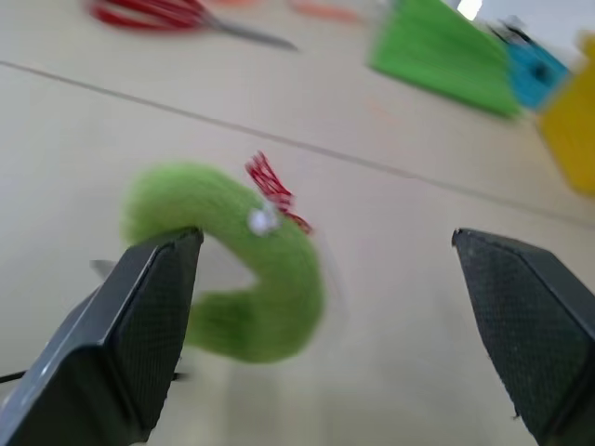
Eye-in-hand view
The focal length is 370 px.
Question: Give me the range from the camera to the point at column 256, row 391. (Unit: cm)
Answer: About 13.3 cm

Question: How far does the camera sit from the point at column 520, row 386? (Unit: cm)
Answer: About 7.2 cm

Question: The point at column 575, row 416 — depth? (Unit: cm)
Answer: About 6.2 cm

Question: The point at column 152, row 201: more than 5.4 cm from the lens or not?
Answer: Yes

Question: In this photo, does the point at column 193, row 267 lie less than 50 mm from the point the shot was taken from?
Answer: No

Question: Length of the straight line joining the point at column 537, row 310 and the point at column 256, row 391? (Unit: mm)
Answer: About 99 mm

